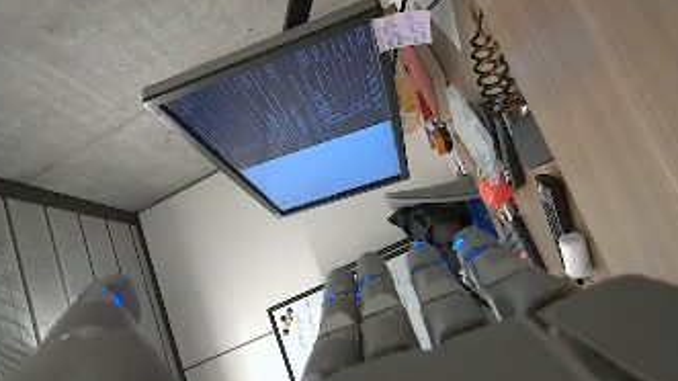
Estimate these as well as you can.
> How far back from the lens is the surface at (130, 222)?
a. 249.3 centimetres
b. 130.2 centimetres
a
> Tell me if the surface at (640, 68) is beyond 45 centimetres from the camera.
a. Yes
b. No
b
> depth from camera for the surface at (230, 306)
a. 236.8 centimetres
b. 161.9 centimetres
a
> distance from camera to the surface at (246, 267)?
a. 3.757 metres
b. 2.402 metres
b
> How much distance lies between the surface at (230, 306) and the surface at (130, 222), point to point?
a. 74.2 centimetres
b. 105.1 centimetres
a
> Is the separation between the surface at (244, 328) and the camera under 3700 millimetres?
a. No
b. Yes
b
